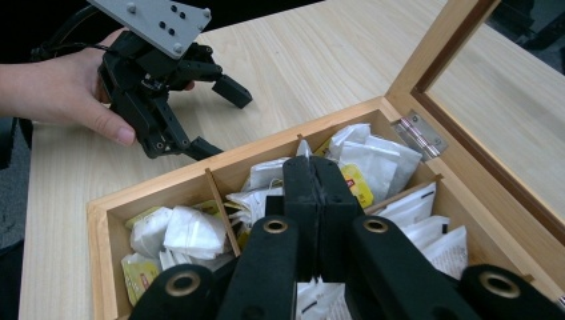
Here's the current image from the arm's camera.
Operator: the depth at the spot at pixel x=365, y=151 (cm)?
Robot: 20.2cm
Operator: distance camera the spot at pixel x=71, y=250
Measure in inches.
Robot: 9.5in
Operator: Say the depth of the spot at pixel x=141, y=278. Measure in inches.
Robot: 6.9in
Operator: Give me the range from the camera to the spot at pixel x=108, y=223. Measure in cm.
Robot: 17.7cm
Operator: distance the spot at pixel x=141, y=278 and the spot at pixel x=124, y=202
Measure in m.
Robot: 0.048m
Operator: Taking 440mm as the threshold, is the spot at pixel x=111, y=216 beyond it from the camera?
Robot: no
